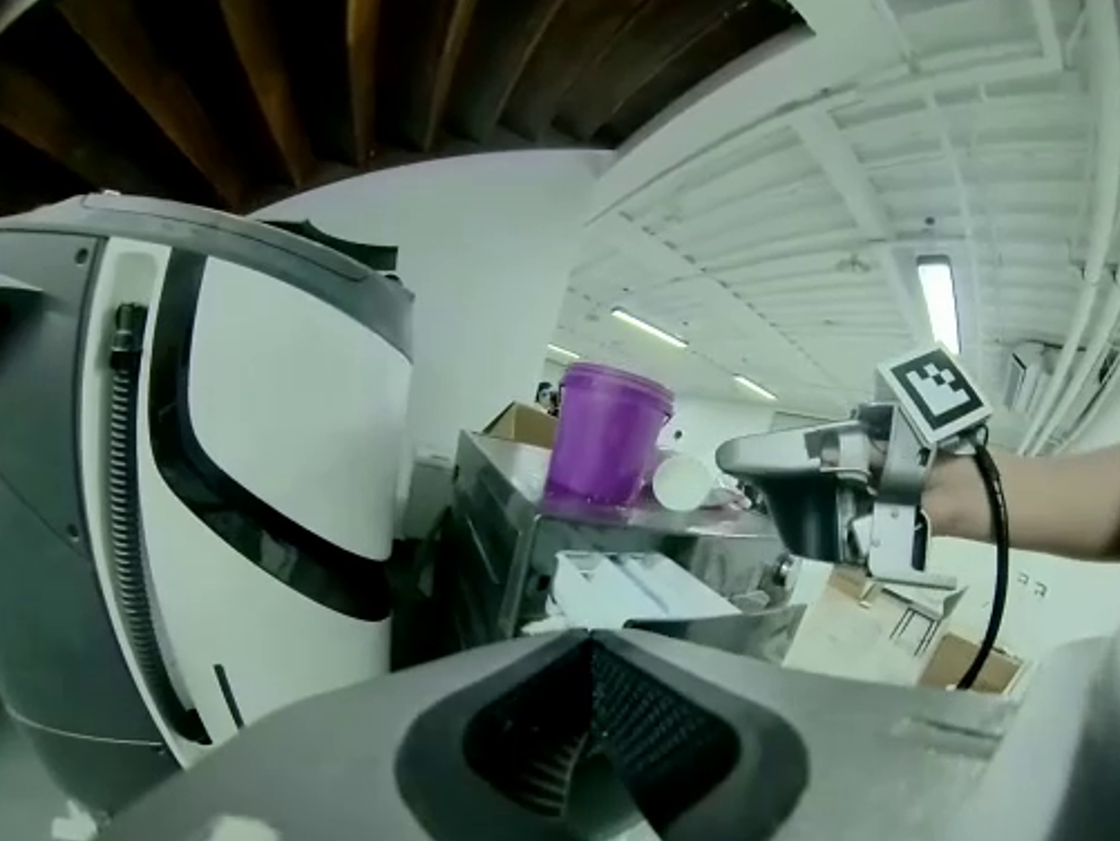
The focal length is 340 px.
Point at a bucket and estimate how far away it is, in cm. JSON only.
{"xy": [606, 437], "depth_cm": 42.8}
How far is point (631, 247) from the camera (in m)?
2.63
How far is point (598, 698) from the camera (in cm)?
9.6
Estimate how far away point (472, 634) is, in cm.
41.8
